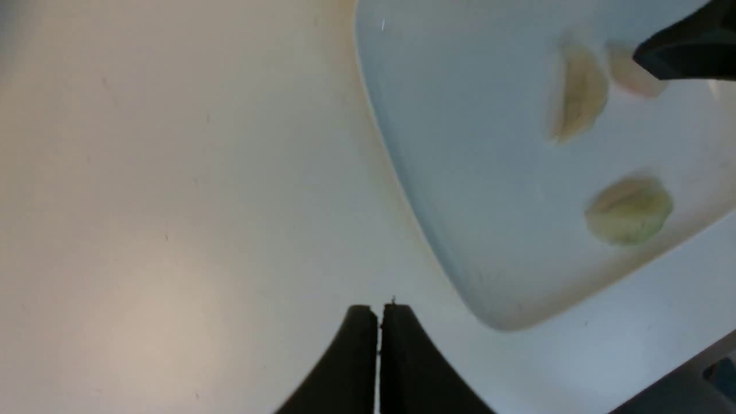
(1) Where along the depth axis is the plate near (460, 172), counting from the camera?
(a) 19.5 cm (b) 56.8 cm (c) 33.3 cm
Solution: (c)
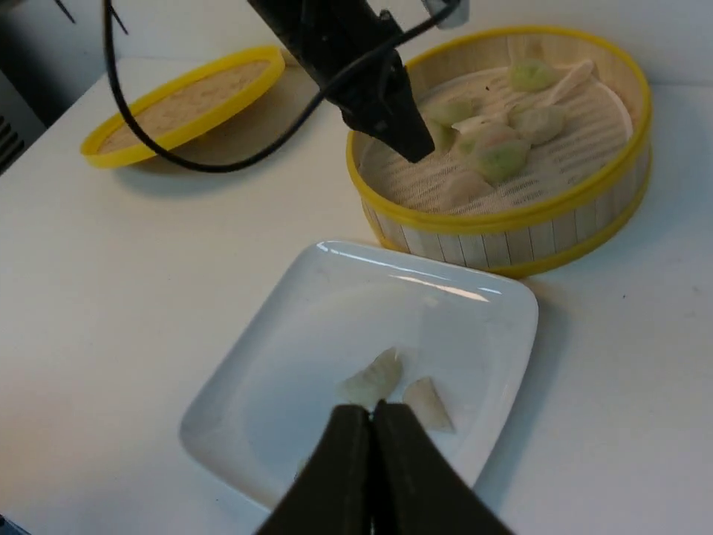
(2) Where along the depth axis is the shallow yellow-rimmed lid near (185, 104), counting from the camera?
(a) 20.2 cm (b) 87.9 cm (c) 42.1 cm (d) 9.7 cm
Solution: (b)
